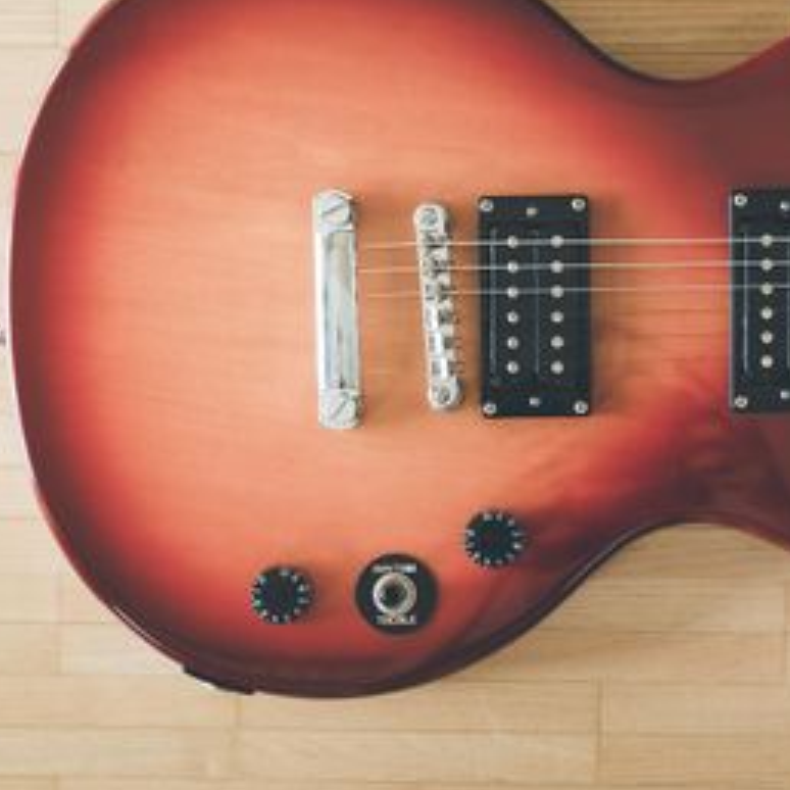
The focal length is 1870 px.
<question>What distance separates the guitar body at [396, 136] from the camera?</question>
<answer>The depth is 77.9 centimeters.</answer>
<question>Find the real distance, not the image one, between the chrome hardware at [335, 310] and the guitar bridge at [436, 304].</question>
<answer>Straight line: 4.2 centimeters.</answer>
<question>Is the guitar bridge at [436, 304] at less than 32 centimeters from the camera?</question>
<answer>no</answer>
